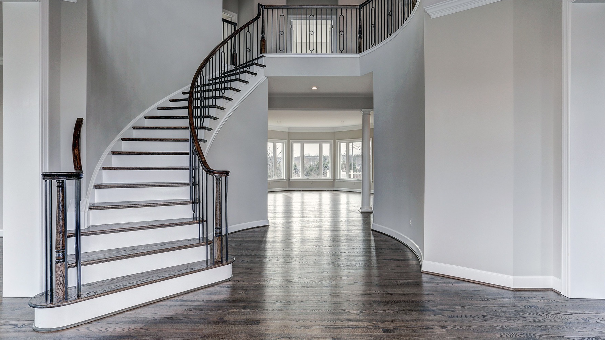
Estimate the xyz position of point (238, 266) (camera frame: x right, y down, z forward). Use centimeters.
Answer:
(-72, 108, 393)

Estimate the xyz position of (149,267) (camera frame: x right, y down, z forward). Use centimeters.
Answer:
(-139, 89, 323)

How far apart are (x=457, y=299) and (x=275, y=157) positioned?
1208 cm

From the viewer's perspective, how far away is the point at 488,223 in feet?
11.1

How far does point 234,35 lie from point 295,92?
207 cm

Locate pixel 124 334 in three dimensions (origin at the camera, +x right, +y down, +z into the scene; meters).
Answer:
(-1.21, 1.12, 2.43)

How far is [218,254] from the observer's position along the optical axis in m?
3.52

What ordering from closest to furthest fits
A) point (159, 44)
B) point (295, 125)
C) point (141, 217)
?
point (141, 217), point (159, 44), point (295, 125)

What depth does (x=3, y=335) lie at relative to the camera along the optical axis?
7.96 ft

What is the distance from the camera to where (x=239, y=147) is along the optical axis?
19.1 ft

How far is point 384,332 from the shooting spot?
2403mm

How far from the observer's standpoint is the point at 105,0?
443 centimetres

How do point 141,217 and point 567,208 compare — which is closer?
point 567,208

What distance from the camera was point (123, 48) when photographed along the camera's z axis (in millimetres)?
4976

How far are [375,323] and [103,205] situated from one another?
119 inches

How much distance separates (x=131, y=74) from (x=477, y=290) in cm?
527

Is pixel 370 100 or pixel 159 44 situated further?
pixel 370 100

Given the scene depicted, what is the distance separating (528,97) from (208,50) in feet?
17.8

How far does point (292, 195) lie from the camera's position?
1235 centimetres

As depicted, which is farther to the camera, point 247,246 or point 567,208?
point 247,246

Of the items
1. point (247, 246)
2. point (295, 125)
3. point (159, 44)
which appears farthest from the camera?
point (295, 125)

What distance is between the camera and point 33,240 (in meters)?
3.05

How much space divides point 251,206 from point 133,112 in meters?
2.40
